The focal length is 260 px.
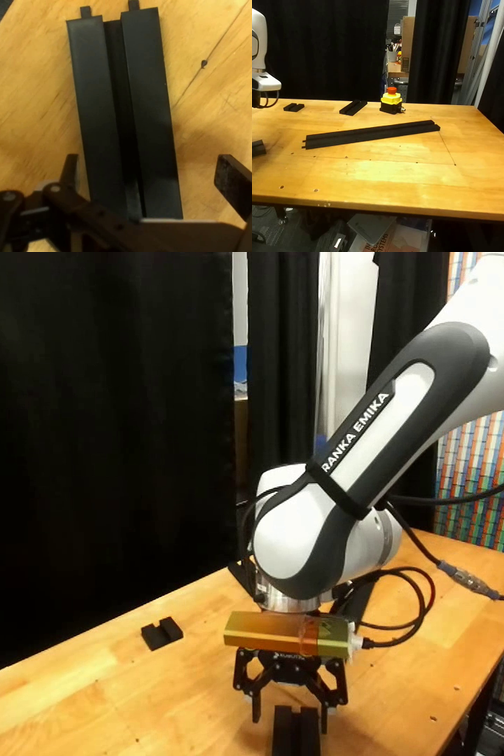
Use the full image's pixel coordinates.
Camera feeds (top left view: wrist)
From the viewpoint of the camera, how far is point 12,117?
0.619ft

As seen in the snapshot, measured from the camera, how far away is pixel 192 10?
19.5cm

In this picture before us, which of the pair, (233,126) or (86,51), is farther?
(233,126)

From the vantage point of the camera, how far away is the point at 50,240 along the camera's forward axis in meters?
0.11

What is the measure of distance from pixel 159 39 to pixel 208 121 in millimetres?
71

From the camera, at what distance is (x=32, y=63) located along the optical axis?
0.19 meters

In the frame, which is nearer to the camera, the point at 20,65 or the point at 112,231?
the point at 112,231

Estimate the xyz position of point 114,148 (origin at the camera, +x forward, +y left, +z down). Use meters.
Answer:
(0.182, 0.008, 0.016)

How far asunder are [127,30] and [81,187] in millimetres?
120

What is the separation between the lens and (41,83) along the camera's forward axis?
18.9 centimetres

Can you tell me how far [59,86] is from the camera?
0.19 meters

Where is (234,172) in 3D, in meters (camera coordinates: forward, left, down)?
(0.146, -0.058, 0.025)

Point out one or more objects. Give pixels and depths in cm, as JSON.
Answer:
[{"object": "grooved black bar", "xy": [124, 112], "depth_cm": 18.6}]

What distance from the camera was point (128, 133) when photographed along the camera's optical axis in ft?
0.61

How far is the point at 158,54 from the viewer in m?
0.18

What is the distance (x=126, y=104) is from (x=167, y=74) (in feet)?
0.13

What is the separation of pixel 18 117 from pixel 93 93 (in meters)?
0.06
